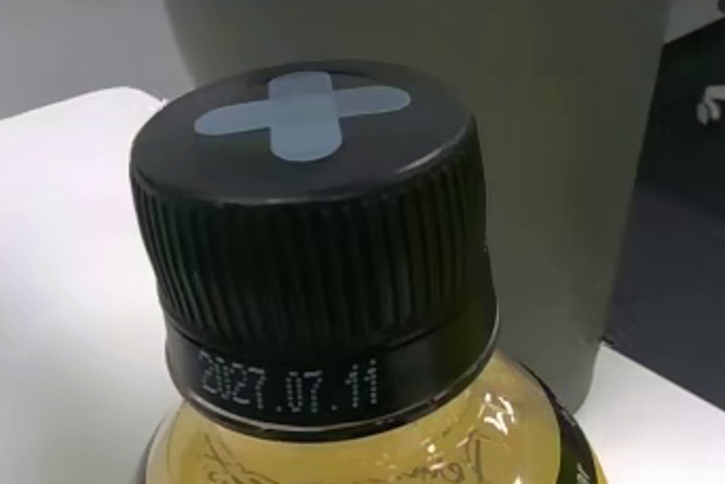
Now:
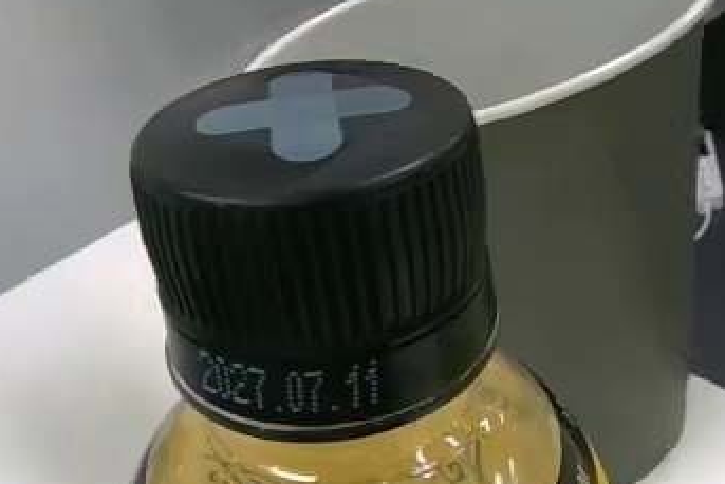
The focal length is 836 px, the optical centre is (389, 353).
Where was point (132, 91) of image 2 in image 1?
[16, 21]
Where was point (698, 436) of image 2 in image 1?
[605, 402]
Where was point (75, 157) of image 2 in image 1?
out of view
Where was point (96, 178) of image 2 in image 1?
out of view
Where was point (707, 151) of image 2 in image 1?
hidden
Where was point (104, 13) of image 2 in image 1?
out of view
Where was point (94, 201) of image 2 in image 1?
out of view
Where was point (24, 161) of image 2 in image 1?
out of view
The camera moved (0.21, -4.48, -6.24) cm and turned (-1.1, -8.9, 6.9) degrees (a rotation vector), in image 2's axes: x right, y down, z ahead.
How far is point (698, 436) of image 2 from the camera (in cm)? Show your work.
In image 1: (605, 402)
Lens distortion: small
With the camera's turn undone = (605, 402) rotated by (1.1, 8.9, -6.9) degrees = (754, 352)
Shift in y = 352 − 436 = -84 px
Pixels from centre = 352 − 353 = -1 px
Depth = (focal length × move down − pixels from centre × move ahead) ÷ shift = (836 × (-4.48) − (-1) × (-6.24)) ÷ (-84) = (-3745.28 − 6.24) ÷ (-84) = -3751.52 ÷ (-84) = 44.7 cm
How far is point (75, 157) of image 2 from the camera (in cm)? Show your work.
In image 1: out of view, so can't triangulate
Estimated depth ≈ 164.8 cm
